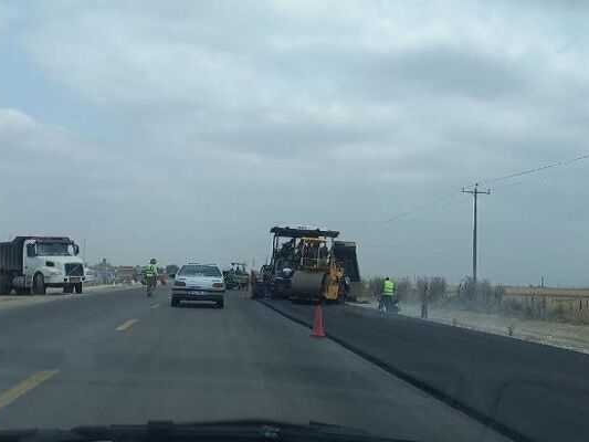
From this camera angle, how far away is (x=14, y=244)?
4960 cm

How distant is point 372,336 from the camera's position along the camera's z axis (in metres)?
20.5

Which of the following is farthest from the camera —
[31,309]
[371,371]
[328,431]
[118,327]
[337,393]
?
[31,309]

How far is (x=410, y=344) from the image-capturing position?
1836 cm

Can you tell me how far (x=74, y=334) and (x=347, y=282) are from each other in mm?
25489

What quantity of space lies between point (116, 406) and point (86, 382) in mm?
2072

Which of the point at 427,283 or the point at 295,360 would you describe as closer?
the point at 295,360

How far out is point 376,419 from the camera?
32.5 feet

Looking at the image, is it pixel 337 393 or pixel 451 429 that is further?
pixel 337 393

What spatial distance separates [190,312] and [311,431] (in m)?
24.1

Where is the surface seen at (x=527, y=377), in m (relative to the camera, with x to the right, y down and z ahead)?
(3.33, 2.23, 13.24)

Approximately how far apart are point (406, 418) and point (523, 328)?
2546cm

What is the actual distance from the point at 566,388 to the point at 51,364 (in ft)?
25.1

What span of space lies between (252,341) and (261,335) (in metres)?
2.01

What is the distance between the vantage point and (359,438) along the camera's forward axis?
6508 millimetres

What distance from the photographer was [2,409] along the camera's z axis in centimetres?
1005

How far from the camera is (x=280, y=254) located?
47.4 m

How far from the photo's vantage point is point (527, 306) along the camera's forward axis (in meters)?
45.9

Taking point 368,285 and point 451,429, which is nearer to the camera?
point 451,429

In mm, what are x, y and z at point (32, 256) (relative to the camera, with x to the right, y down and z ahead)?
(-14000, 1921, 49361)

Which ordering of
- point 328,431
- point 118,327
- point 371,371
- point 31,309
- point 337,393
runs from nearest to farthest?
point 328,431, point 337,393, point 371,371, point 118,327, point 31,309

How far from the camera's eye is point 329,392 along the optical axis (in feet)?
38.9

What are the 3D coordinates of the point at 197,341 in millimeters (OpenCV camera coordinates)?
(-1939, 2413, 18439)
